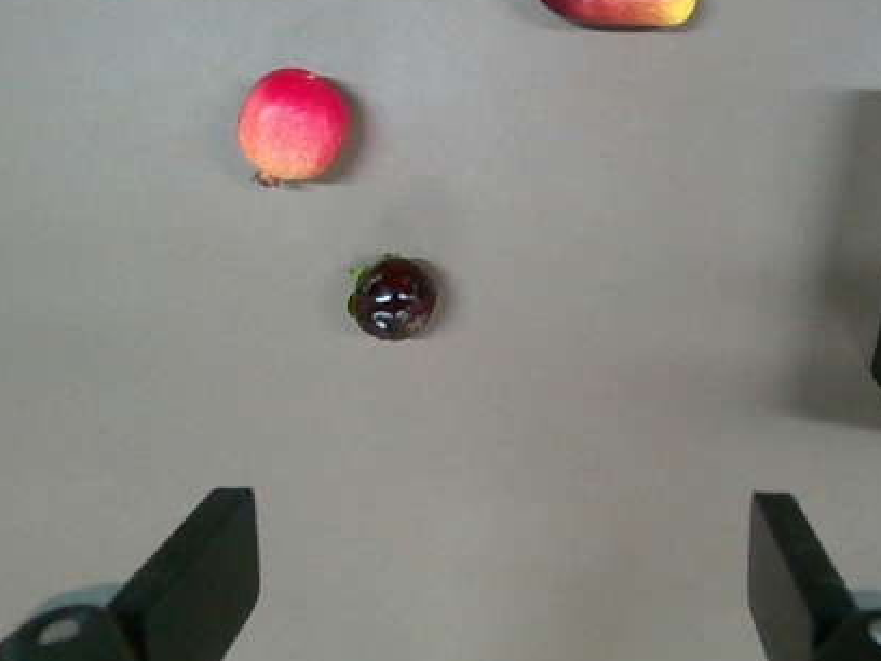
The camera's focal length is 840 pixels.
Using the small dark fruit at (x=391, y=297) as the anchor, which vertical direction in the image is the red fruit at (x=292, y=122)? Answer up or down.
Up

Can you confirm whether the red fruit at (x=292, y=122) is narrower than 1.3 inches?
No

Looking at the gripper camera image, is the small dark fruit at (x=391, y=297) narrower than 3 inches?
Yes

